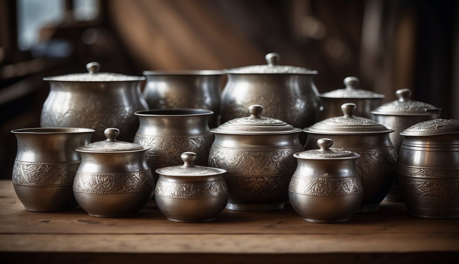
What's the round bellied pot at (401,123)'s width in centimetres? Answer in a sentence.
To fit around the round bellied pot at (401,123), the fingers should spread 11 centimetres.
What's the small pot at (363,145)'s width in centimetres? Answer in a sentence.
To fit around the small pot at (363,145), the fingers should spread 14 centimetres.
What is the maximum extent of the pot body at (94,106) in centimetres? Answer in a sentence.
The overall length of the pot body at (94,106) works out to 18 centimetres.
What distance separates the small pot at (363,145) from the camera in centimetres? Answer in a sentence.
The estimated depth of the small pot at (363,145) from the camera is 124 centimetres.
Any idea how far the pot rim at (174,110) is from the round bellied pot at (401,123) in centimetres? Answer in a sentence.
The Euclidean distance from the pot rim at (174,110) to the round bellied pot at (401,123) measures 39 centimetres.
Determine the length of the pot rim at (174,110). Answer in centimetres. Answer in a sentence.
The overall length of the pot rim at (174,110) works out to 14 centimetres.
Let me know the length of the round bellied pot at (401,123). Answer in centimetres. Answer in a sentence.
The object referred to as the round bellied pot at (401,123) is roughly 19 centimetres long.
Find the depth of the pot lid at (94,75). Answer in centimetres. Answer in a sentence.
The z-distance from the camera to the pot lid at (94,75) is 136 centimetres.
